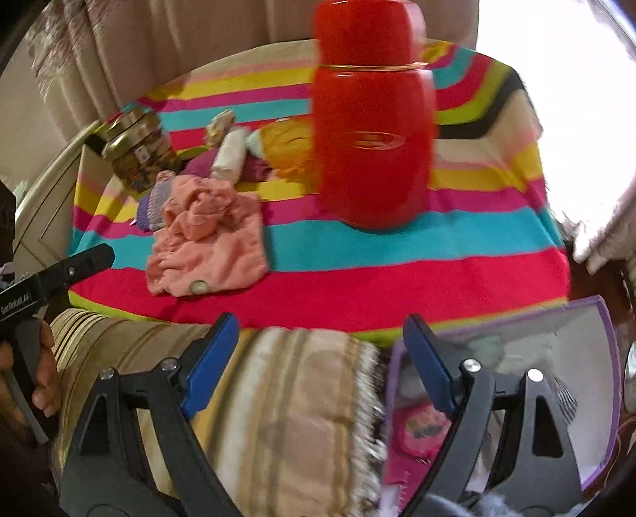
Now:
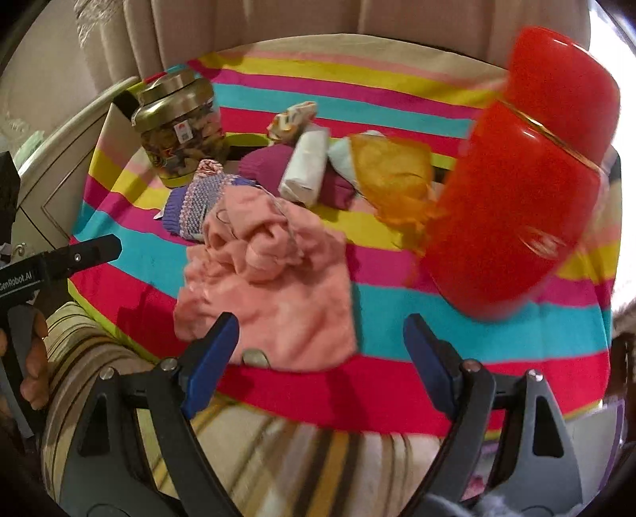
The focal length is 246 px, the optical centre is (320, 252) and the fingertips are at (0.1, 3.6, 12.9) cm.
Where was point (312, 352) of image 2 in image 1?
[235, 273]
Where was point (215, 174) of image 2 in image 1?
[169, 179]
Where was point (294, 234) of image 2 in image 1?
[215, 197]
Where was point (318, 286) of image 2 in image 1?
[238, 231]
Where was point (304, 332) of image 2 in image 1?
[228, 260]
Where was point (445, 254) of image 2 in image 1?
[329, 185]
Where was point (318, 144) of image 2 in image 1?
[237, 139]
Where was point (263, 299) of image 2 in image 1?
[204, 249]
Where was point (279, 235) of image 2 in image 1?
[204, 198]
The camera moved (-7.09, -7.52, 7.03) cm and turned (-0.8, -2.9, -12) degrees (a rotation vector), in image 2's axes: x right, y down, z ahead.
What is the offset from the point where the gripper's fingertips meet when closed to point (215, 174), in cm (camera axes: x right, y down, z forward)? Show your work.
Match in image 1: (169, 179)
Lens distortion: too large to triangulate
Depth ≈ 27.5 cm
Right of the camera ≈ -13.1 cm
Down from the camera ≈ -9.6 cm
From the fingertips = (right, down, depth) - fingertips = (-13.1, -9.6, 27.5) - (0.1, 3.6, 12.9) = (-13.2, -13.2, 14.6) cm
Between the fingers? no
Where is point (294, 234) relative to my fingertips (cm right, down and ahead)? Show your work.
Match in image 1: (215, 197)
Lens distortion: too large to triangulate
Depth ≈ 19.0 cm
Right of the camera = (x - centre x) * depth / focal length = (294 - 320) * 19.0 / 246 = -2.0 cm
Down from the camera = (y - centre y) * depth / focal length = (234 - 252) * 19.0 / 246 = -1.4 cm
From the fingertips = (right, down, depth) - fingertips = (-2.0, -1.4, 19.0) - (0.1, 3.6, 12.9) = (-2.1, -5.0, 6.1) cm
Between the fingers? no
